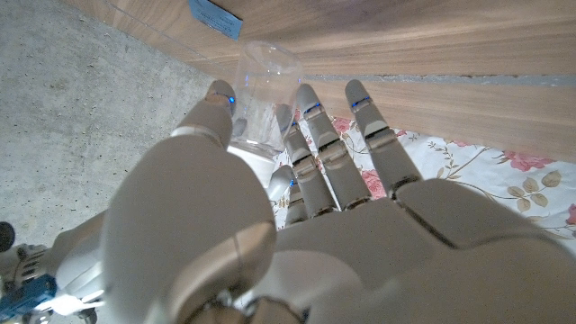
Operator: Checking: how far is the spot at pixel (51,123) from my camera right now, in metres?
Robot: 0.524 m.
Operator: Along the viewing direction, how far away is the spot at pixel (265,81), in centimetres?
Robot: 13.6 cm.
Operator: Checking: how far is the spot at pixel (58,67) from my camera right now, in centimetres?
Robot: 50.4 cm.
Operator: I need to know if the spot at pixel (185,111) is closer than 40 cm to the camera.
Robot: Nope.
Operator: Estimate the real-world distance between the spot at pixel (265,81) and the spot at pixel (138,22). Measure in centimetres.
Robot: 46.1 cm.
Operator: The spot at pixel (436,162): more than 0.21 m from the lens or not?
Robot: Yep.
